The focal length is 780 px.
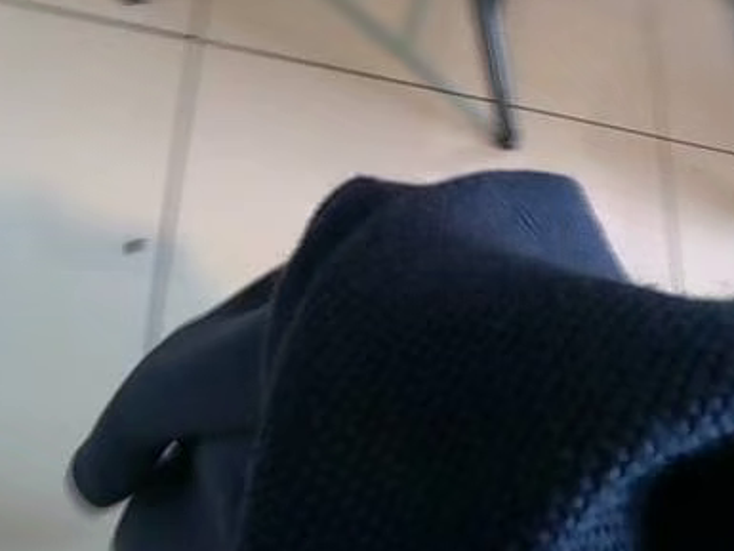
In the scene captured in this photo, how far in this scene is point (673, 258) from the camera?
93.5cm

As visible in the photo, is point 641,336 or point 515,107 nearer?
point 641,336

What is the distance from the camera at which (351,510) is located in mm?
69

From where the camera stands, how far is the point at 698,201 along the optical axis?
3.187ft

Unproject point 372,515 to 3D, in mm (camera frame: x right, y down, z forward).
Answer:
(1, 21, 68)

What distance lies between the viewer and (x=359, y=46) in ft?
2.967

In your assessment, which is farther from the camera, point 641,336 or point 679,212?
point 679,212

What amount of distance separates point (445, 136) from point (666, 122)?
0.318 m

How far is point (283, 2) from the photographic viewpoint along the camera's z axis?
2.964 feet

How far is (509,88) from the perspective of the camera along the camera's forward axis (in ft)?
2.886

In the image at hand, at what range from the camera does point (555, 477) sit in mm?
63

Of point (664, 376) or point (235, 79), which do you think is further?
point (235, 79)

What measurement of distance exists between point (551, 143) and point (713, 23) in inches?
14.16

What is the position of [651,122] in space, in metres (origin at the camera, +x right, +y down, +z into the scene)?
(0.369, -0.198, 0.979)

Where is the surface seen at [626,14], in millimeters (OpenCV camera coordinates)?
(351, -355, 1020)

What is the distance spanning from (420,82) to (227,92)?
22.3cm

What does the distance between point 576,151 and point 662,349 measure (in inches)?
36.07

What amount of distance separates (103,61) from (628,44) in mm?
652

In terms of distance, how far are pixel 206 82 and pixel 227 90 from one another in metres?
0.023

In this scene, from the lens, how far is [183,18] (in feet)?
2.869

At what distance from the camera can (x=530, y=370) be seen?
0.067 m
